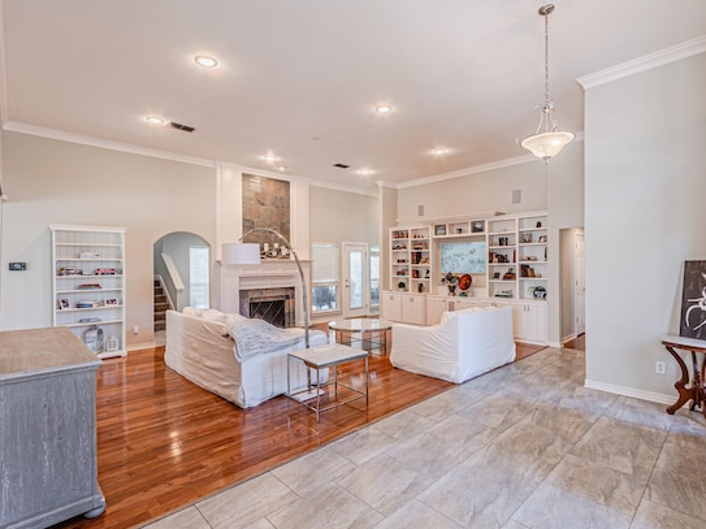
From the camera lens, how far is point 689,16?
117 inches

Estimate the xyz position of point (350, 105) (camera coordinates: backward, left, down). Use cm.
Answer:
(-467, 2, -197)

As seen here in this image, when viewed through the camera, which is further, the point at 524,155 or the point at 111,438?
the point at 524,155

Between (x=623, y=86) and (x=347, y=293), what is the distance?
6951 millimetres

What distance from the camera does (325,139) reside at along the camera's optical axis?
593 centimetres

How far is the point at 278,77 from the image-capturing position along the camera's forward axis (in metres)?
3.98

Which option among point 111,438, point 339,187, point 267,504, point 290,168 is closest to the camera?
point 267,504

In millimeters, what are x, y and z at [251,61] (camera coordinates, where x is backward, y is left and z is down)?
(-3678, 976, -1966)

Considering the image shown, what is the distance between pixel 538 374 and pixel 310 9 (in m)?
4.67

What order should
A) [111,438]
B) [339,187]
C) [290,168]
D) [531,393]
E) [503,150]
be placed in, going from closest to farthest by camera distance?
[111,438], [531,393], [503,150], [290,168], [339,187]

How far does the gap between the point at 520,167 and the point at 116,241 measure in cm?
706

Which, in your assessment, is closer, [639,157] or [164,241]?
[639,157]

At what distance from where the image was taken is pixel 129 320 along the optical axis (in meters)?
6.30

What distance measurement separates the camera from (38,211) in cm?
551

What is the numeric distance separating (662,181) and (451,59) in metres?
2.39

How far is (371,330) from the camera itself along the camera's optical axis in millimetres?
5435

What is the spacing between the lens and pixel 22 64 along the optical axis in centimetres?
377

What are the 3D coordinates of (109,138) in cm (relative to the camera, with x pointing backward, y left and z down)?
(-591, 372, -193)

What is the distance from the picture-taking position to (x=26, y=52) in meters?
3.56

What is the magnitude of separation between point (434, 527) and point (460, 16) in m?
3.59

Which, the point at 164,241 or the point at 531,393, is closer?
the point at 531,393

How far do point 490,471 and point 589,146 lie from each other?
351 cm

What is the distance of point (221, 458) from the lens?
9.37 ft
